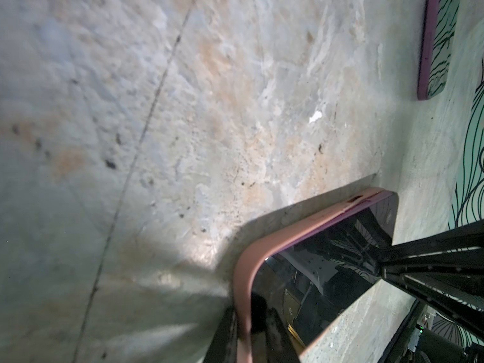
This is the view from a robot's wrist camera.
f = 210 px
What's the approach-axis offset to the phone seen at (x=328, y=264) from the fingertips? 27 millimetres.
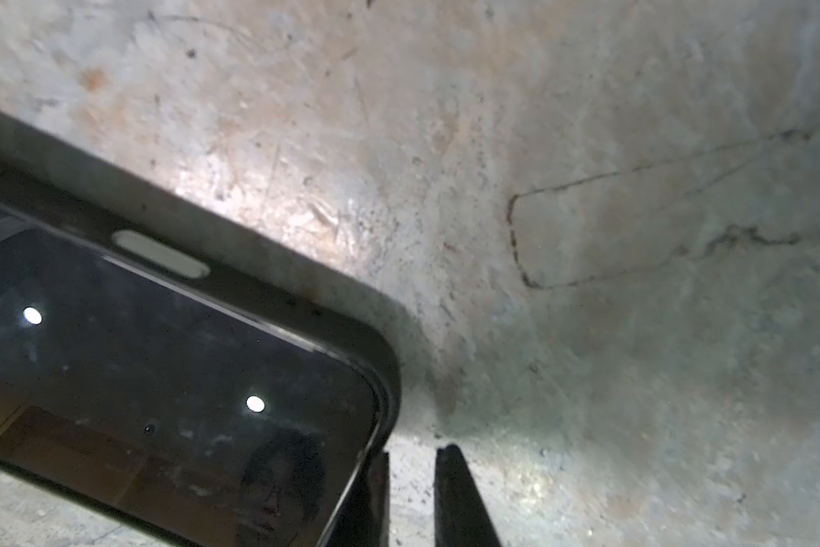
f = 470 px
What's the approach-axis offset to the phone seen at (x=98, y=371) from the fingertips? 17 millimetres.
